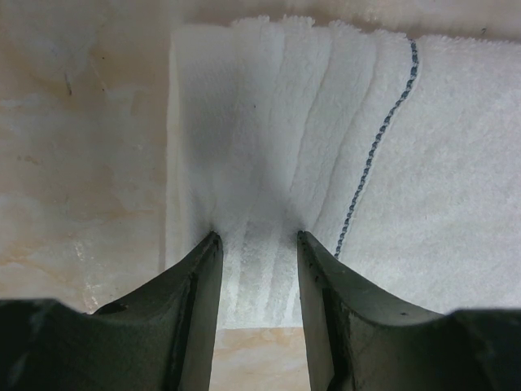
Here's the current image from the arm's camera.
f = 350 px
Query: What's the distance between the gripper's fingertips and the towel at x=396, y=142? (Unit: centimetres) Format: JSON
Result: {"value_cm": 6.7}
